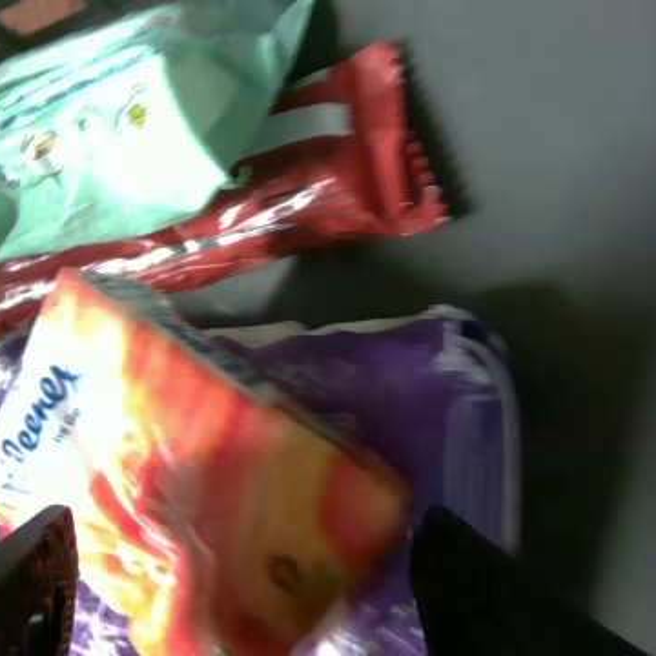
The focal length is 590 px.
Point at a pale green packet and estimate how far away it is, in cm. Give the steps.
Location: (79, 148)
Edge pixels: (78, 35), (117, 237)
Apparent span = sqrt((117 - 78)**2 + (237 - 35)**2) = 206 px
Actual span ~ 5.1 cm
Distance = focal length * actual span / apparent span = 590 * 5.1 / 206 = 14.6 cm
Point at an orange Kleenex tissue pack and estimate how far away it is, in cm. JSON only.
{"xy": [241, 512], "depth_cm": 9.7}
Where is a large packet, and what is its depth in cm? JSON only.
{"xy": [338, 174], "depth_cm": 14.7}
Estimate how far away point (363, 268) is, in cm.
16.4
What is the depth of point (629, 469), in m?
0.141
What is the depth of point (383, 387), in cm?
11.1
